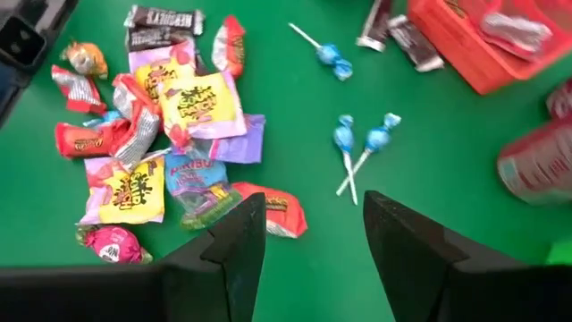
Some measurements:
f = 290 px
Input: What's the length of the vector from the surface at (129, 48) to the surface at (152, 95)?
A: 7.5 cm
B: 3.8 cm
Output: A
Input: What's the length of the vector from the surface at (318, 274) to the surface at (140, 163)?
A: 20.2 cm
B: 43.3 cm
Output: A
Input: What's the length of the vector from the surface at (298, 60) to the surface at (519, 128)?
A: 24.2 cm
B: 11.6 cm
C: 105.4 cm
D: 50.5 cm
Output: A
